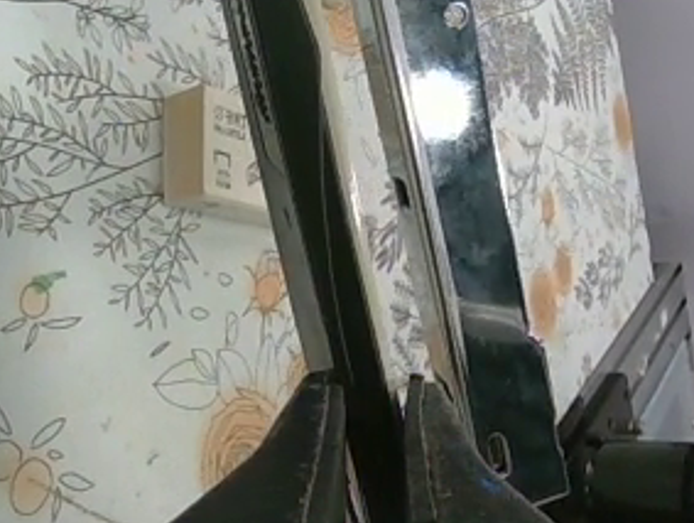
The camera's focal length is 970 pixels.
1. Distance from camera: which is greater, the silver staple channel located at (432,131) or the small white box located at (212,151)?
small white box
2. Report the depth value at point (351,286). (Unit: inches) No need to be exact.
5
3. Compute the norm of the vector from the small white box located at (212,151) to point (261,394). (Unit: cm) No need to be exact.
8
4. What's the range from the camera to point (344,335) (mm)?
134
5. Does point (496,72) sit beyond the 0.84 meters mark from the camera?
No
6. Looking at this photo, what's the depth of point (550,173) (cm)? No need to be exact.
53
